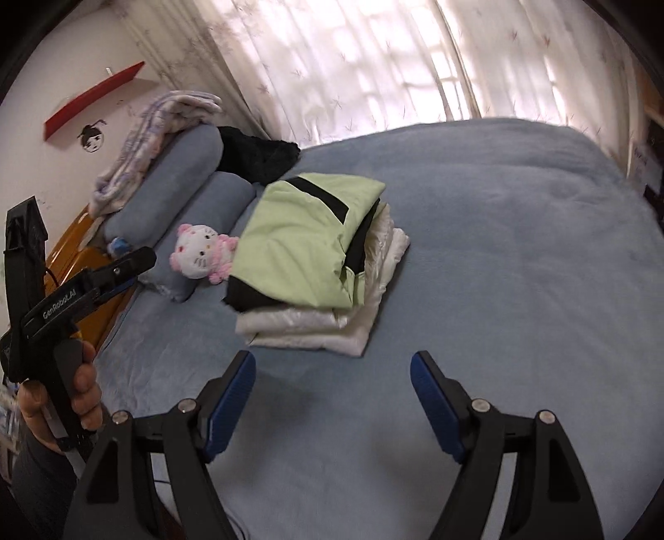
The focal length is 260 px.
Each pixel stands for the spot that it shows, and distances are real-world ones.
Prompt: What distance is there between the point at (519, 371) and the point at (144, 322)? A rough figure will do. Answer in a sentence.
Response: As the crow flies, the point at (519, 371) to the point at (144, 322) is 115 centimetres.

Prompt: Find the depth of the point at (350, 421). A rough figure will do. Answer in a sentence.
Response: The camera's distance to the point at (350, 421) comes out to 35 centimetres.

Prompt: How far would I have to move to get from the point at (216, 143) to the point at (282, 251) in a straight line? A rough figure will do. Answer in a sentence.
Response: The distance of the point at (216, 143) from the point at (282, 251) is about 74 centimetres.

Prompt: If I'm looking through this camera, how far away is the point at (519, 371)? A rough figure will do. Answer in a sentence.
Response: In this image, the depth of the point at (519, 371) is roughly 29 centimetres.

